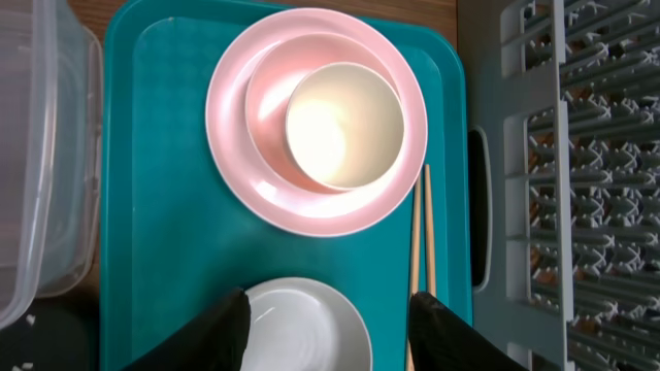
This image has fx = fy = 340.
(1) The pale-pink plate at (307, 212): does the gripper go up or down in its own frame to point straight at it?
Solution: Move down.
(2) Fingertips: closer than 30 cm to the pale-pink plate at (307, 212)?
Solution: yes
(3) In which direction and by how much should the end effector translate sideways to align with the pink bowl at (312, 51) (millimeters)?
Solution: Close to 13 mm to the left.
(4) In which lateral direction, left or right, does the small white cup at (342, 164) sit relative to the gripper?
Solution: That's right.
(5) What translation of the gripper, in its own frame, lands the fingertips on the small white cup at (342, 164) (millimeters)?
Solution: It's 10 mm to the right, 35 mm down and 190 mm forward in the gripper's frame.
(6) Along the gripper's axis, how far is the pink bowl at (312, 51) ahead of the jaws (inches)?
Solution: Looks like 7.8 in.
